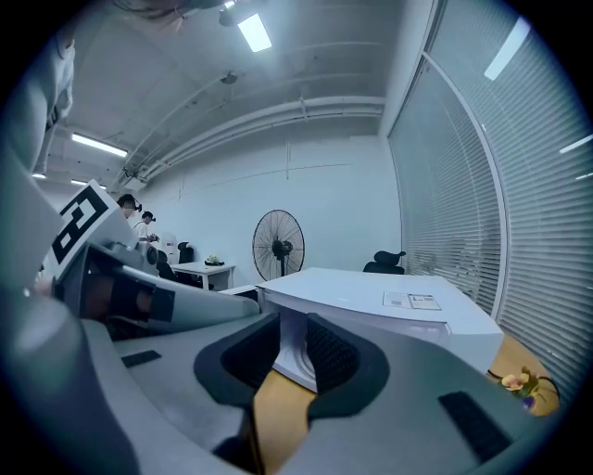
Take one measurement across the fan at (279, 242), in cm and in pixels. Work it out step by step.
Actual size ≈ 56.5 cm
Edge pixels: (252, 250), (302, 236)
Size in pixels = √((302 - 252)² + (250 - 236)²) = 52 px
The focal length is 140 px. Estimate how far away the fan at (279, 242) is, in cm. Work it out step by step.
Depth = focal length × actual size / size in pixels = 140 × 56.5 / 52 = 152.1 cm
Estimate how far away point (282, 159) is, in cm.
190.3
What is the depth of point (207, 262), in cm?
187.3
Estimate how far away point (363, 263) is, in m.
1.555
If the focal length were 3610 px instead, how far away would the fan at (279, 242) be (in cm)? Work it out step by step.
Depth = focal length × actual size / size in pixels = 3610 × 56.5 / 52 = 3922.4 cm
